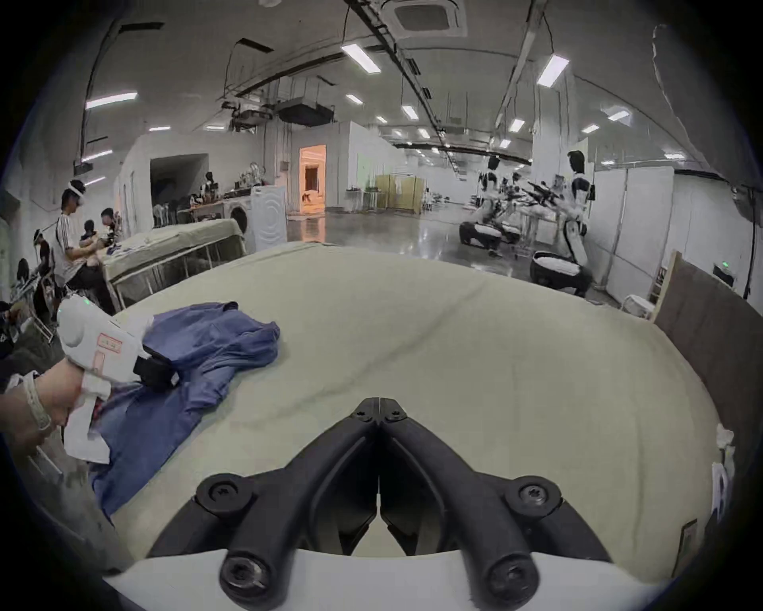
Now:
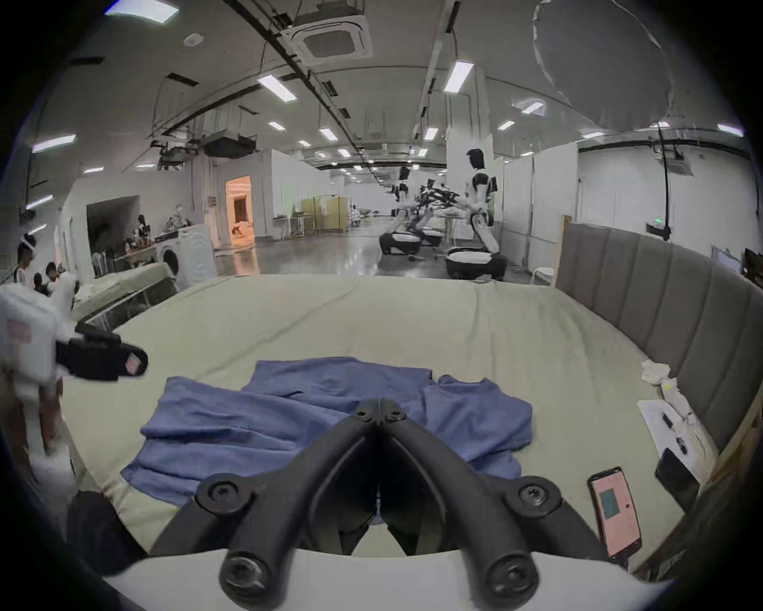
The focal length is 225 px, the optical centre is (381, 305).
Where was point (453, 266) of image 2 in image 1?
[539, 271]
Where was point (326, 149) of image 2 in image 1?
[404, 128]
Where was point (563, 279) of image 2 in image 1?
[664, 316]
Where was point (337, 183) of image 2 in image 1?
[411, 163]
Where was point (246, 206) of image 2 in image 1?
[318, 176]
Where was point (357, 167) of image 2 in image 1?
[434, 150]
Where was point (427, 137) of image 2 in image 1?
[512, 129]
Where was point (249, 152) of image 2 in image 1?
[326, 121]
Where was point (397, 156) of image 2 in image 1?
[477, 143]
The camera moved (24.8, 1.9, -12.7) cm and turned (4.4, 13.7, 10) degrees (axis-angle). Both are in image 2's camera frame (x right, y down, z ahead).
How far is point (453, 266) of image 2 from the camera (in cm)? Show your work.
Match in image 1: (539, 271)
Lens distortion: too large to triangulate
Depth ≈ 242.8 cm
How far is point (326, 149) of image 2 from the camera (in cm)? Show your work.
Match in image 1: (404, 128)
Lens distortion: too large to triangulate
Depth ≈ 670.2 cm
